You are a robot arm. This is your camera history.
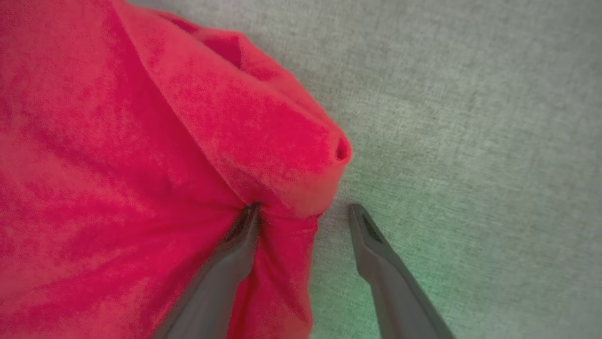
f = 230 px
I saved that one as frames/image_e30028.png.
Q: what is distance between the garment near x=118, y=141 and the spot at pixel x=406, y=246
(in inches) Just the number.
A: 4.9
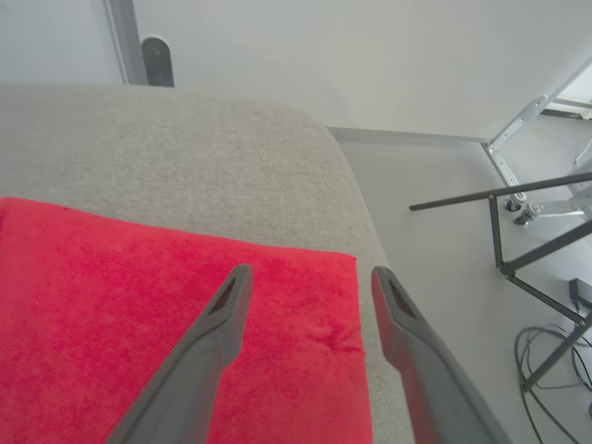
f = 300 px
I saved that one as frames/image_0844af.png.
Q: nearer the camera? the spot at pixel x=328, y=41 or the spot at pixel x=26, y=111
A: spot at pixel x=26, y=111
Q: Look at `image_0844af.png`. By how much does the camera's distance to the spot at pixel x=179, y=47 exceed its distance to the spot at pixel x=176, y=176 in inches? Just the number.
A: 10.3
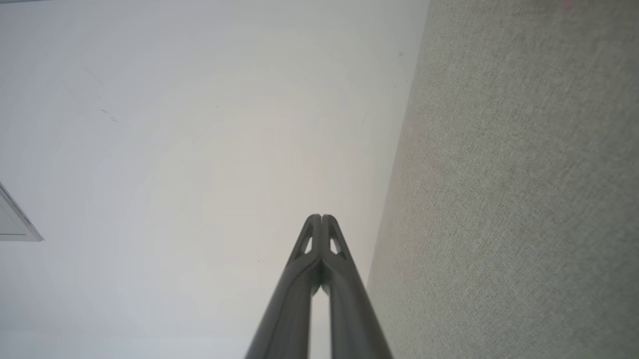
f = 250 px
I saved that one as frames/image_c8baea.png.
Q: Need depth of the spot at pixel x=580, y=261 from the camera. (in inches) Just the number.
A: 4.3
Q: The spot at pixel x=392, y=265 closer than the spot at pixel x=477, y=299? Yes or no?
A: No.
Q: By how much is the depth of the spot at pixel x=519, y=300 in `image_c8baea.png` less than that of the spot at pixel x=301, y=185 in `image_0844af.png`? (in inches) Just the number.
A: 6.4
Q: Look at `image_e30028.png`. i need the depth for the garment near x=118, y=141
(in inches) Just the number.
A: 3.7
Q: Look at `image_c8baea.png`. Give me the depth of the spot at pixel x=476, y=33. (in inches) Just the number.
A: 7.4
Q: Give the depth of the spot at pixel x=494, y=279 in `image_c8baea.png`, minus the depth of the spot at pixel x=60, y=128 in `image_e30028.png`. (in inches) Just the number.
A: 2.8
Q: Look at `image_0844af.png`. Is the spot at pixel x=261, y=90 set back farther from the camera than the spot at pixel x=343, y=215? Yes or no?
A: Yes.
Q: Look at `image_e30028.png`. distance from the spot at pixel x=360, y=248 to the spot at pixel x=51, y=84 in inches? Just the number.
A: 5.4
